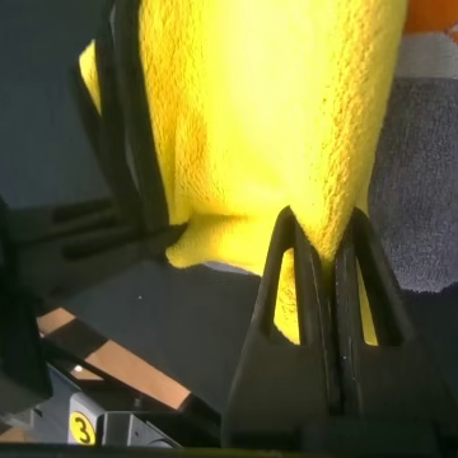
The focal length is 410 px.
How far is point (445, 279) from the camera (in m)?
0.189
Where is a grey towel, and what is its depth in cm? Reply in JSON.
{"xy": [439, 139], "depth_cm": 16.6}
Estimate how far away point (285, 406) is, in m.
0.073
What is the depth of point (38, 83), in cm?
37.7
